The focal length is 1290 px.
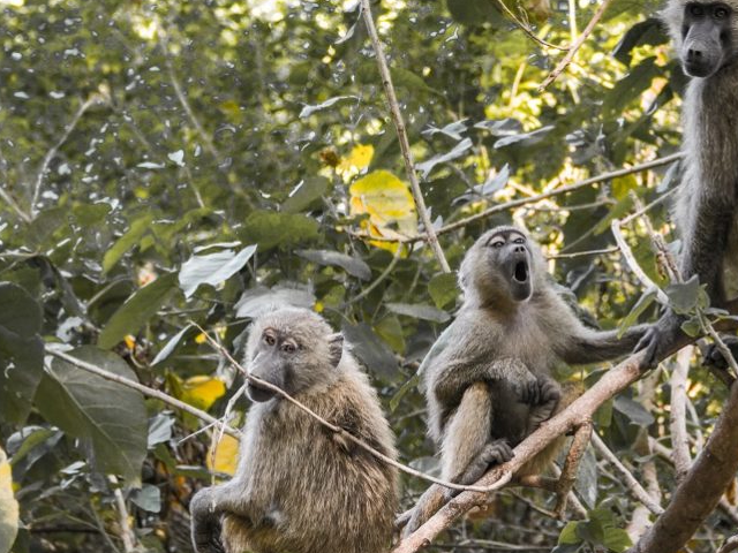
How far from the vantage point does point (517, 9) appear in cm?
560

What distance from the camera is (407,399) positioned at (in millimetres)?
8184

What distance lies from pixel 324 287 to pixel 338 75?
6.32ft

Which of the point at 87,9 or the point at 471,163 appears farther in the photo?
the point at 87,9

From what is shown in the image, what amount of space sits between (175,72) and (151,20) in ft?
3.79

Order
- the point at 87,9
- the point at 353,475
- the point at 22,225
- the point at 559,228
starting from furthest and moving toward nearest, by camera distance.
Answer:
the point at 87,9, the point at 559,228, the point at 22,225, the point at 353,475

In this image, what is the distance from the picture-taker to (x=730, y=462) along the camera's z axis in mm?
4656

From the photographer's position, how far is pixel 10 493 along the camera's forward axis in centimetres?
484

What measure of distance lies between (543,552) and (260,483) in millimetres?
3880

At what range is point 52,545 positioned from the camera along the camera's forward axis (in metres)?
8.80

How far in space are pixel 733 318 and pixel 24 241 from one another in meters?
3.21

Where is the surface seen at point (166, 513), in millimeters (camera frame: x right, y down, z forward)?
(-1250, 1464, 7942)

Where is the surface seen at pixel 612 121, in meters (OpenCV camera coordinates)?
(1.29, -0.82, 6.85)

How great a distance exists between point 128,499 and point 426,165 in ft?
8.03

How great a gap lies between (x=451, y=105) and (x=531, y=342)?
3.25 m

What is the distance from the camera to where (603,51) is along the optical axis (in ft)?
30.6

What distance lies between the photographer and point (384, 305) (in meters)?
6.03

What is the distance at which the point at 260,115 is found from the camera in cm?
930

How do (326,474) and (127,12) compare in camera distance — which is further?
(127,12)

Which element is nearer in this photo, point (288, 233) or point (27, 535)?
point (288, 233)

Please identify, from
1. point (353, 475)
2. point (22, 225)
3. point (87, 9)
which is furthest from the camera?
point (87, 9)

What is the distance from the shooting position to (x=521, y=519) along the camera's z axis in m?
9.14

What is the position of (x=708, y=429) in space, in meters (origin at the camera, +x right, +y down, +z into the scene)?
(1.87, 0.84, 7.06)
